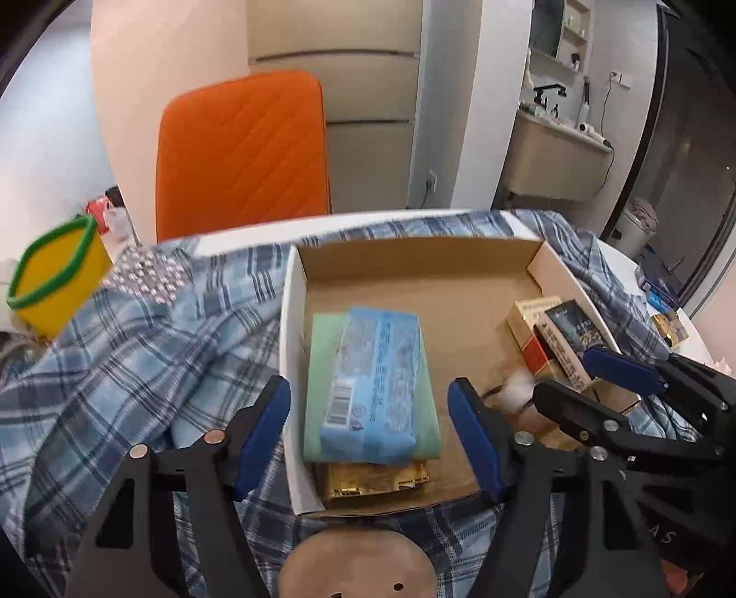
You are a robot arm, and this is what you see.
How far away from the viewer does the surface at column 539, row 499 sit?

4.6 cm, roughly.

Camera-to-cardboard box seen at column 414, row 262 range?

About 23.9 cm from the camera.

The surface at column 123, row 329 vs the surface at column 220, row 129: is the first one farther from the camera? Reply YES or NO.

NO

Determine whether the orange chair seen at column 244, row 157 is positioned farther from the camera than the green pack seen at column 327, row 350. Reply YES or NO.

YES

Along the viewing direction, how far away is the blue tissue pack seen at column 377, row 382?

12.3 cm or so.

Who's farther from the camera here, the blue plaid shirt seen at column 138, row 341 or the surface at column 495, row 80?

That would be the surface at column 495, row 80.

